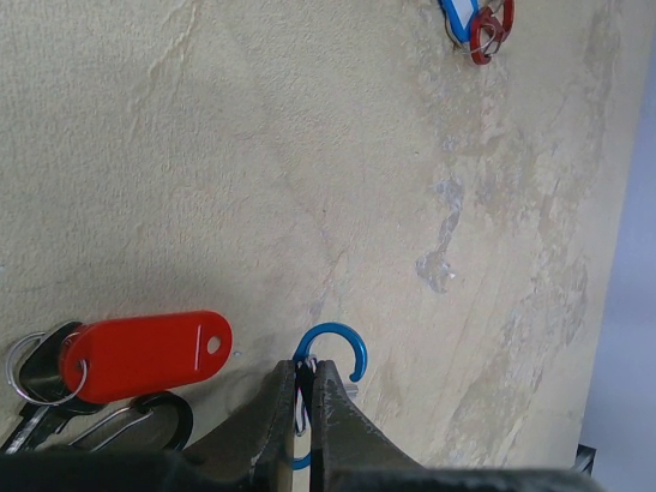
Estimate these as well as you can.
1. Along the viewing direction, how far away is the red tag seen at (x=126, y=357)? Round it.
Approximately 0.12 m.
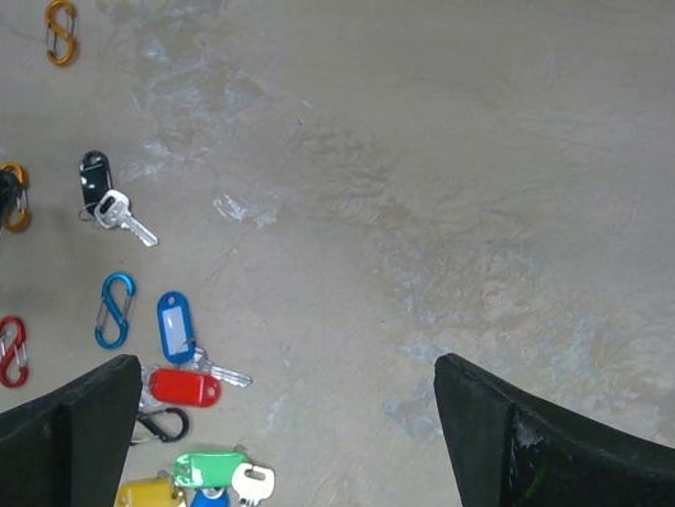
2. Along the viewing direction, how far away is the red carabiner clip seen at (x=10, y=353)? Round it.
Approximately 0.35 m.
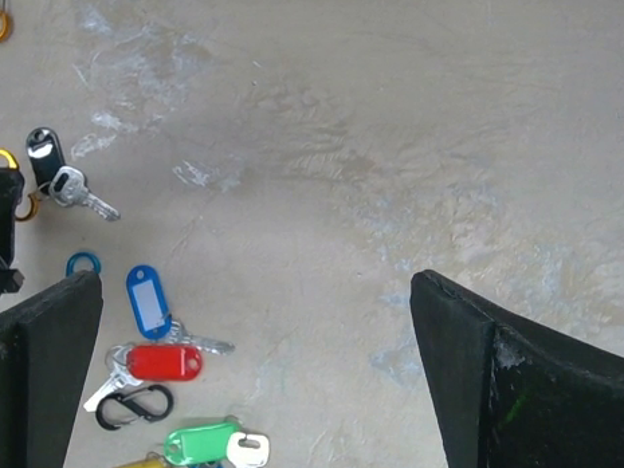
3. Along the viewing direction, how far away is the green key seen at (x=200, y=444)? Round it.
Approximately 0.32 m.
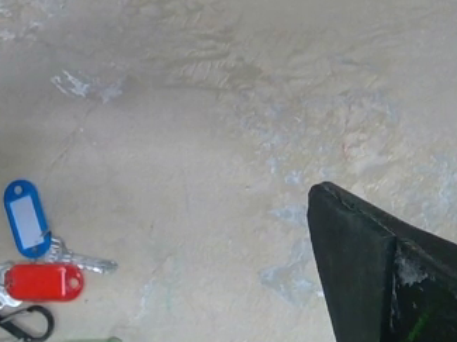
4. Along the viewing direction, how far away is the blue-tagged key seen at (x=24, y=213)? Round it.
Approximately 0.34 m.
